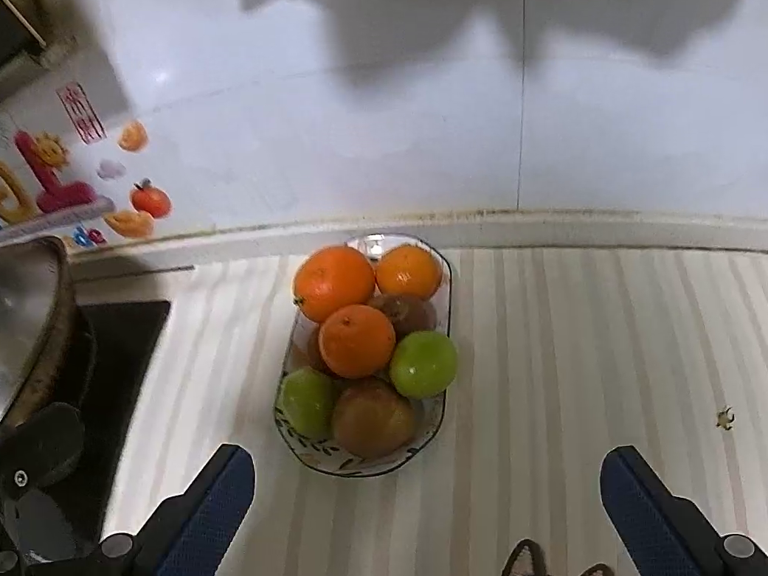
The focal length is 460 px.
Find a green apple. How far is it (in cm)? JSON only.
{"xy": [424, 364], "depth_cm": 36.7}
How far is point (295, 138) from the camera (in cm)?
42.4
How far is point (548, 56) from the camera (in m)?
0.34
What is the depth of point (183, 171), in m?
0.45
